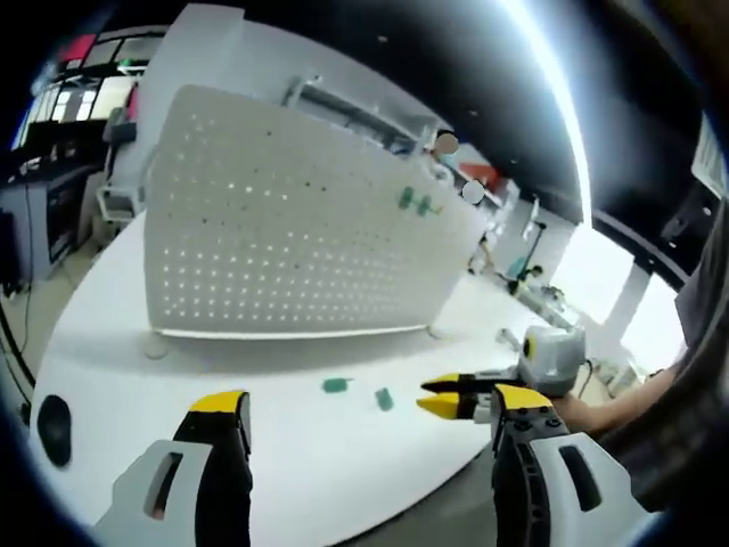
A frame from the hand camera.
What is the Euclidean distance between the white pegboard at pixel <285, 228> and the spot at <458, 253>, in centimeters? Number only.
44.5
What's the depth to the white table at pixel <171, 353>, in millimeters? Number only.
272
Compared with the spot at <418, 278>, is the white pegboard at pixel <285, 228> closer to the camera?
Yep
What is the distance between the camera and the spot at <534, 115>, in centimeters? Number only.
185.0
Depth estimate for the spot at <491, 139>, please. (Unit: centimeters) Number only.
294.1
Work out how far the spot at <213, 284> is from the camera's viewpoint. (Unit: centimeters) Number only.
30.8
